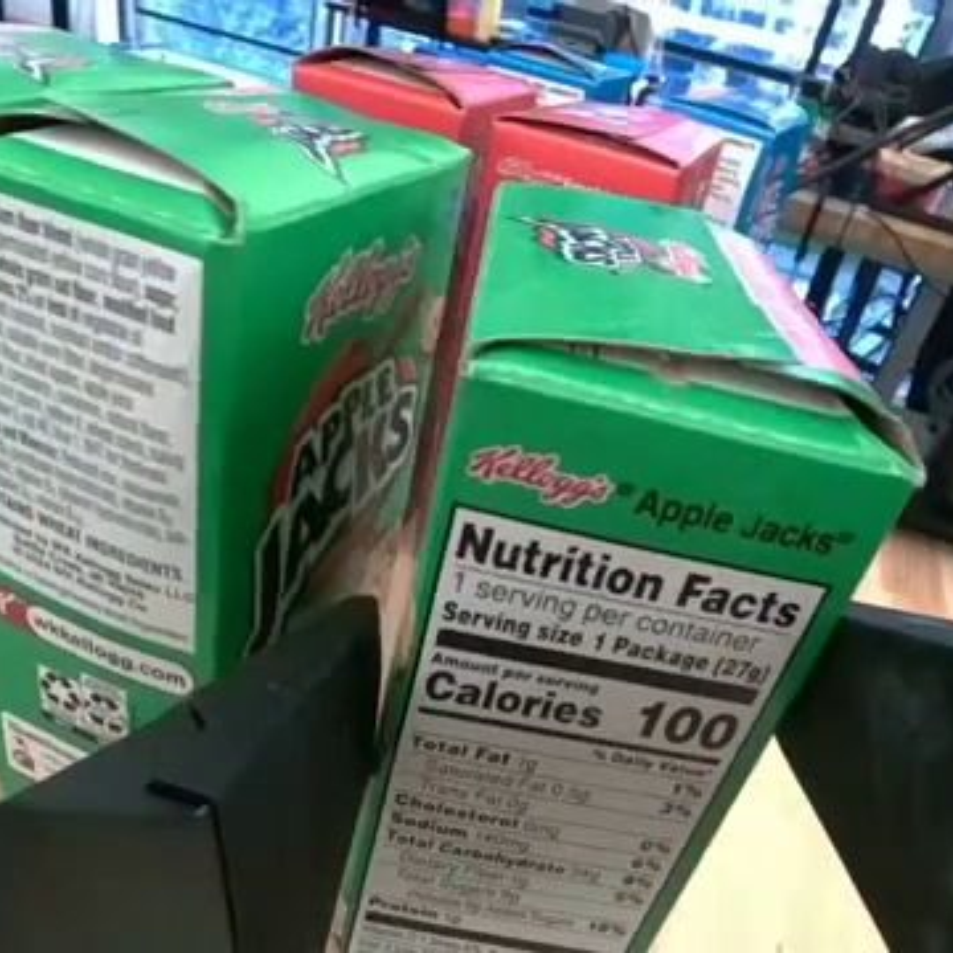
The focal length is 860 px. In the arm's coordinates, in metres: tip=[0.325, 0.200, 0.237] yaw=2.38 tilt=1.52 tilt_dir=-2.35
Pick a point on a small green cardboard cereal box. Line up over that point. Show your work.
Small green cardboard cereal box: pixel (626, 610)
Going straight down, the gripper lands at: (565, 633)
Error right in the image ≈ -0.001 m
Error up in the image ≈ -0.025 m, ignoring height (the point only appears above the landing spot because of the viewpoint)
Image right, in the arm's axes = (cos(yaw), sin(yaw)) = (cos(2.38), sin(2.38)) = (-0.724, 0.690)
Image up, in the arm's axes = (-sin(yaw), cos(yaw)) = (-0.690, -0.724)
Move = error right × image right + error up × image up = -0.001 × (-0.724, 0.690) + (-0.025) × (-0.690, -0.724) = (0.018, 0.017) m
Goal = tip + move = (0.325, 0.200) + (0.018, 0.017) = (0.343, 0.217) m
Length of the move = √(0.018² + 0.017²) = 0.025 m
Already lined up (within 0.02 m)? 0.025 ≥ 0.02, so no
